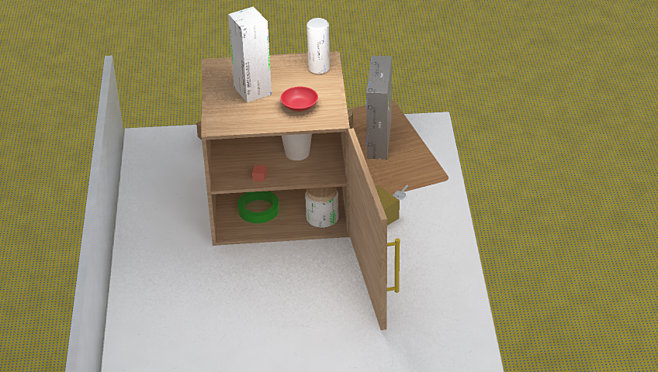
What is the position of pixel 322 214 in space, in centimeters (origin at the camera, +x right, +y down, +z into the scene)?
(-1.6, 7.0, 339.4)

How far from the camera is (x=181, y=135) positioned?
375.5 cm

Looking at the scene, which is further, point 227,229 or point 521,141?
point 521,141

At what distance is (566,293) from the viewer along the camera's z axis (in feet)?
14.78

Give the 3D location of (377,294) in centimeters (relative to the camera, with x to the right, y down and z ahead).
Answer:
(11.0, 24.6, 312.9)

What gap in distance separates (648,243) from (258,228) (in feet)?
5.83

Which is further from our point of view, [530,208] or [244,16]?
[530,208]

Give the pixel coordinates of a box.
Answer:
[379,107]

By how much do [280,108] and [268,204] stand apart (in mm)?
334

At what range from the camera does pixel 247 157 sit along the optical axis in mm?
3389

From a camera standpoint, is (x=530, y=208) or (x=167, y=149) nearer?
(x=167, y=149)

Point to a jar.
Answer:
[322,206]

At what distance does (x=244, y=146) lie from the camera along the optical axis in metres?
3.42

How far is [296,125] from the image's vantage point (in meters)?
3.21

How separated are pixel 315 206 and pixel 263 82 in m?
0.34

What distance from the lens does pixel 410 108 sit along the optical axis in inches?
209.14

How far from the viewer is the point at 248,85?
325.9 cm

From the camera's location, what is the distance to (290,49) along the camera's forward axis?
222.44 inches

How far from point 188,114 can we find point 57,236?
2.649 ft
